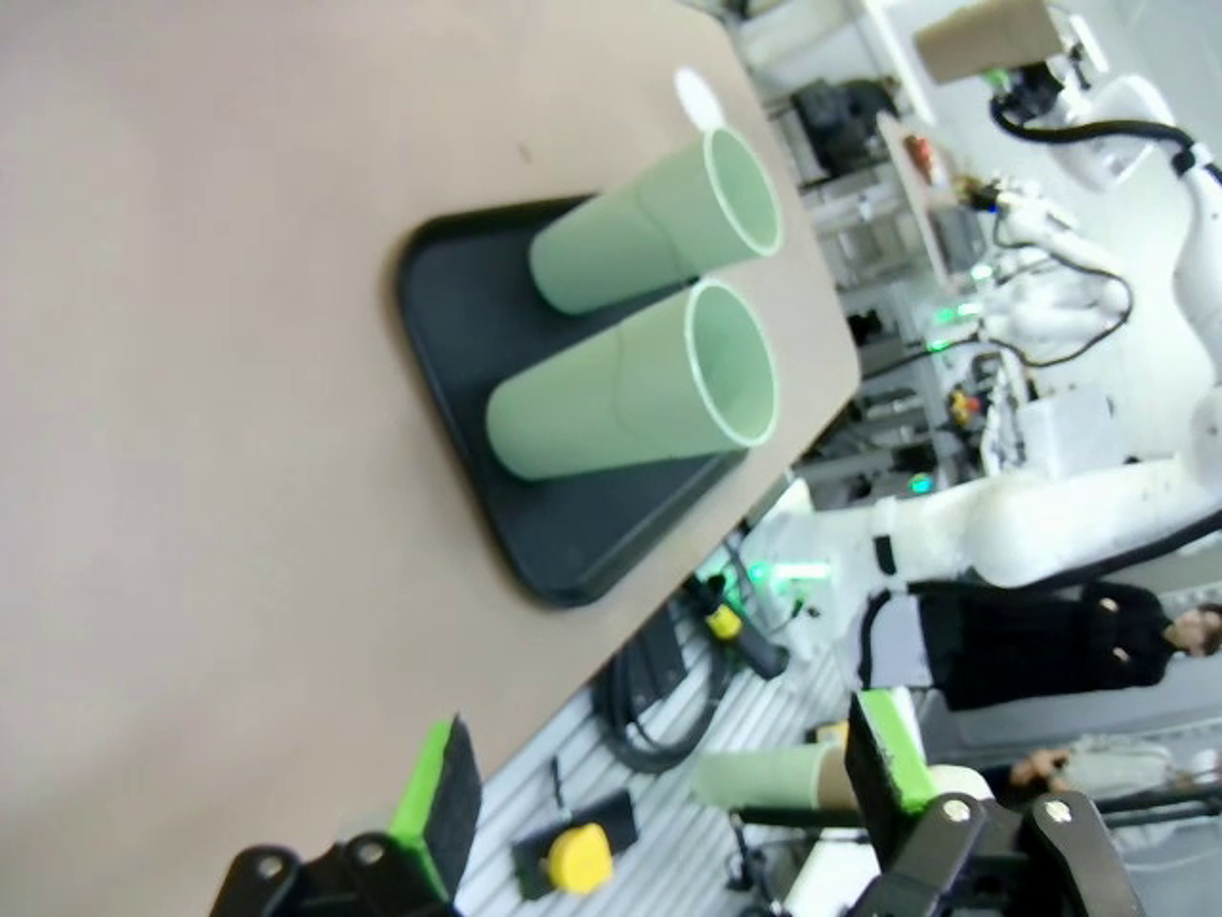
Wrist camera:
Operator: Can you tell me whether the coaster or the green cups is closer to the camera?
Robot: the green cups
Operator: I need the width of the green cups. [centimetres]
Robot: 7.3 centimeters
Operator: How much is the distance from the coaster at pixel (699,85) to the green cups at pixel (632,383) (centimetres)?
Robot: 61.4 centimeters
